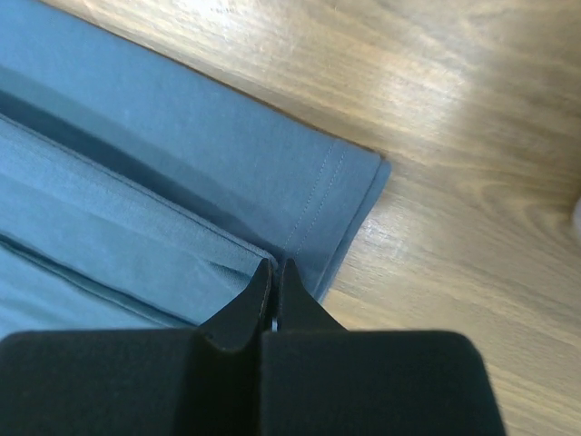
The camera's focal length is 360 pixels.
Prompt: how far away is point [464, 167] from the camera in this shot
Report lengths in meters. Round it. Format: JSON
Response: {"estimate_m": 0.17}

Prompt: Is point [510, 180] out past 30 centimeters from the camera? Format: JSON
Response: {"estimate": false}

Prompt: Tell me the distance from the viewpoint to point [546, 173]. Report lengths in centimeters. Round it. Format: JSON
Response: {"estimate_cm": 16}

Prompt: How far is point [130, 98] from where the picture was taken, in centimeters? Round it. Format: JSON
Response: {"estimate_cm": 17}

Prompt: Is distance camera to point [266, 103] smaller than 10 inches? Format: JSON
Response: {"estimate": true}

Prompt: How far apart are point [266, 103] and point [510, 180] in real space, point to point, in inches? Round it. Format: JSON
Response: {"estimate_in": 5}

